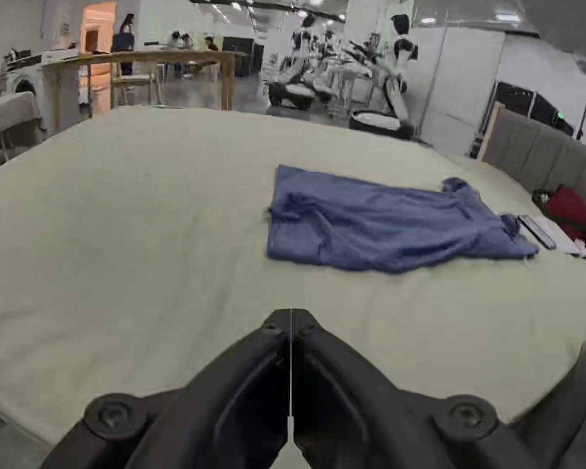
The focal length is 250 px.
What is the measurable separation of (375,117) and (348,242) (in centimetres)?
248.7

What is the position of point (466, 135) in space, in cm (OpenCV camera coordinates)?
(208.9, -112.0, 239.4)

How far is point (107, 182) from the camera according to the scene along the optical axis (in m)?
0.397

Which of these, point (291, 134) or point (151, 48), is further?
point (151, 48)

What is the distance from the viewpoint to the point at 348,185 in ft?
1.738

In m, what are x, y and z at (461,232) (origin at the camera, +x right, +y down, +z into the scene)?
(0.318, 0.006, 0.413)

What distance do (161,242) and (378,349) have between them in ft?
0.955

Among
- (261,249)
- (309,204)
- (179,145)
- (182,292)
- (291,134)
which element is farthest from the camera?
(291,134)

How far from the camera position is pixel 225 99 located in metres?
1.602

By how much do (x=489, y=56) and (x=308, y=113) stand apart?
2631mm

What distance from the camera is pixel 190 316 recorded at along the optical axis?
0.767 ft

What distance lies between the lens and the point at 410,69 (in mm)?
3070

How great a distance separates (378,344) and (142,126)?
35.10 inches

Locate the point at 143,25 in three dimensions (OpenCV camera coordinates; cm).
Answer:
(-385.5, -515.5, 410.2)

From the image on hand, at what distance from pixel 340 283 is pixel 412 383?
0.476 ft

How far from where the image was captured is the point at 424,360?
228 mm

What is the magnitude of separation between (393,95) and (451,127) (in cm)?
98.8

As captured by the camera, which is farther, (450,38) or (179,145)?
(450,38)

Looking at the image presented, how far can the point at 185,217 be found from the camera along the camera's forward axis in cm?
35.8

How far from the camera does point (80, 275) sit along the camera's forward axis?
23.0cm

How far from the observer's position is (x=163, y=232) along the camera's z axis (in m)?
0.324

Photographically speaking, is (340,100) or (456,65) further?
(340,100)

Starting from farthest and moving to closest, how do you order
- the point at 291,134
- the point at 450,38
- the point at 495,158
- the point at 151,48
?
the point at 450,38 → the point at 151,48 → the point at 495,158 → the point at 291,134
